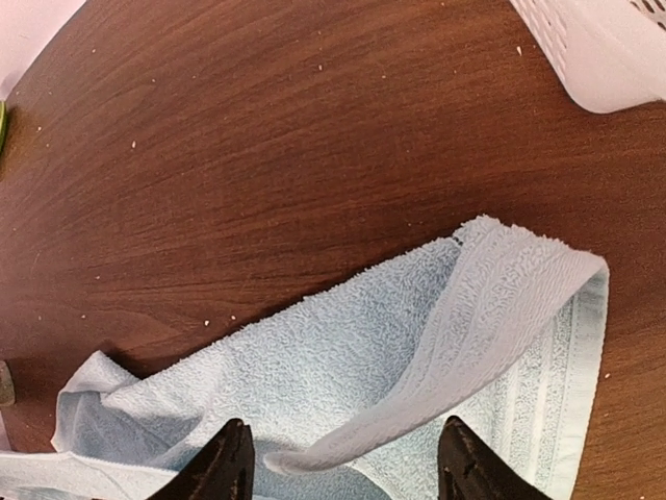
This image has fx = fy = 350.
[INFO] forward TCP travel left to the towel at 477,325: 27 mm
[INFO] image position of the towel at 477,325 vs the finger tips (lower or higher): higher
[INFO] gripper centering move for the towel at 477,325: 44 mm to the right; 20 mm up
